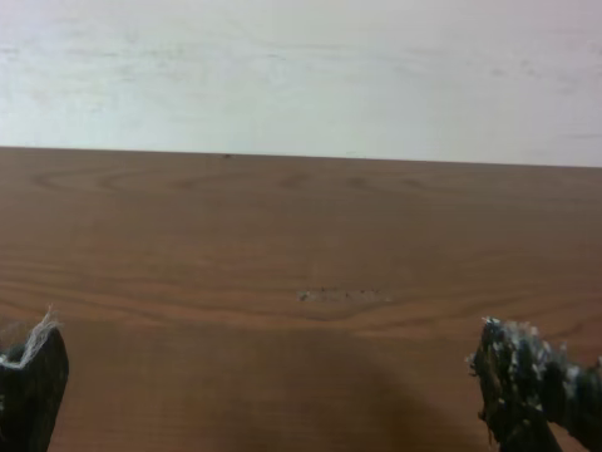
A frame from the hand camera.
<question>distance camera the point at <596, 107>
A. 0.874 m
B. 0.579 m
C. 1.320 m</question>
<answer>B.</answer>
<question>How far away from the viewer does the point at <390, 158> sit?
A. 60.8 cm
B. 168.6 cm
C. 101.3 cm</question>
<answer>A.</answer>
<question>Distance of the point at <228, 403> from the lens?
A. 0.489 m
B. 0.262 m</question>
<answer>B.</answer>
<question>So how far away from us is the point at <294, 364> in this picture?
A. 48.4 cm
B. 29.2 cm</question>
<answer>B.</answer>
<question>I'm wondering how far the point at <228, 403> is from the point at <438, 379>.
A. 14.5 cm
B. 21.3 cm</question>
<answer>A.</answer>
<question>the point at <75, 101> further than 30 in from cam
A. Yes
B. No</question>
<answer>B.</answer>
